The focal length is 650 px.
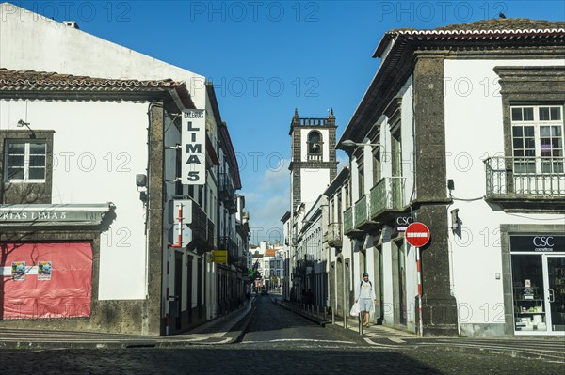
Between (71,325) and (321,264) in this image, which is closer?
(71,325)

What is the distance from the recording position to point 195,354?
11672 millimetres

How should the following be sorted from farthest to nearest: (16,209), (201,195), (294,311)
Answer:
(294,311) > (201,195) > (16,209)

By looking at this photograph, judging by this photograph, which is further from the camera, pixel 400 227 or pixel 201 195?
pixel 201 195

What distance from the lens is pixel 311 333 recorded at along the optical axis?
1975cm

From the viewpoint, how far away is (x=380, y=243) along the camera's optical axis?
22.3m

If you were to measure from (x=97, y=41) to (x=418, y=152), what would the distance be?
10509mm

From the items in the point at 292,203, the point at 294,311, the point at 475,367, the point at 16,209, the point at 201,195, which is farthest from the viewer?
the point at 292,203

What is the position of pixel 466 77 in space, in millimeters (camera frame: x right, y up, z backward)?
(4723, 2827, -16781)

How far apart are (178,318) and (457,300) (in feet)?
26.0

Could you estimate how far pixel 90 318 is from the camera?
16109mm

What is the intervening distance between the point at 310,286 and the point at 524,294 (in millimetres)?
36923

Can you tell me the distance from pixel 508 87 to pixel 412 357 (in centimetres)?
835

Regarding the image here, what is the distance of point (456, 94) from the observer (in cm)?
1672

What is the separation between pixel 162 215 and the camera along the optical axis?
16.3 meters

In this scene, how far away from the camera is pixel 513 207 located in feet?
53.6

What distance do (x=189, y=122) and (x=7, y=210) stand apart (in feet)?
16.3

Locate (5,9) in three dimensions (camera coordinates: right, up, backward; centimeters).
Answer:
(-867, 557, -2045)

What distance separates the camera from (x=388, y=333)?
18250mm

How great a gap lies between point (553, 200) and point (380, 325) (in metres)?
8.34

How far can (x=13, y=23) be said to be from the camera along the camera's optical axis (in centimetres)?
2045

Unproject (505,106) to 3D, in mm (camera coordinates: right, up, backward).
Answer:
(5682, 2066, -16688)

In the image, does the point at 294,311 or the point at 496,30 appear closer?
the point at 496,30
